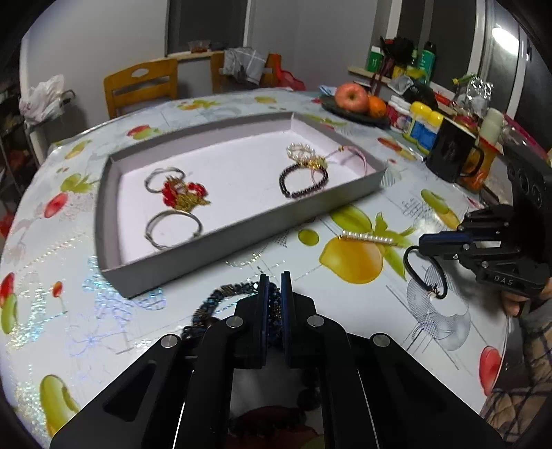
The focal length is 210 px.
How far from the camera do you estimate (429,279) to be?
0.532 feet

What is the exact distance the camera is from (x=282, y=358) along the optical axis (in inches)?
4.49

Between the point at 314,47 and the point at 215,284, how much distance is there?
149.7 centimetres

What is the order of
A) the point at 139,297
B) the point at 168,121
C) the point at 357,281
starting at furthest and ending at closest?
the point at 168,121
the point at 357,281
the point at 139,297

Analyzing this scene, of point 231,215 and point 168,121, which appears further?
point 168,121

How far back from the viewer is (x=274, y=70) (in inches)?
39.57

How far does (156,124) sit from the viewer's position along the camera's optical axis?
0.35 metres

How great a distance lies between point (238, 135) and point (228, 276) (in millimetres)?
228

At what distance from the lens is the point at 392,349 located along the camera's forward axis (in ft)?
0.19

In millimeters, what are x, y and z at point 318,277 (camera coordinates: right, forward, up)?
(33, 159, -37)

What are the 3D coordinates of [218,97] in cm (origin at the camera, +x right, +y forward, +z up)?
(-16.4, 50.0, 36.7)

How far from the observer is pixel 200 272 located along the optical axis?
151 millimetres

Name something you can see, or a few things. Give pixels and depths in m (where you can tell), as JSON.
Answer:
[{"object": "grey tray", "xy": [241, 238], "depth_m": 0.154}, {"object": "dark blue beaded bracelet", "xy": [220, 297]}]

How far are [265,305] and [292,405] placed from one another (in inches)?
2.78

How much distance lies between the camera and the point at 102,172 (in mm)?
170

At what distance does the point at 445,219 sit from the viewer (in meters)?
0.23

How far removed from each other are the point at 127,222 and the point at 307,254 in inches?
6.82

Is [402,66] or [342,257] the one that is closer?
[342,257]
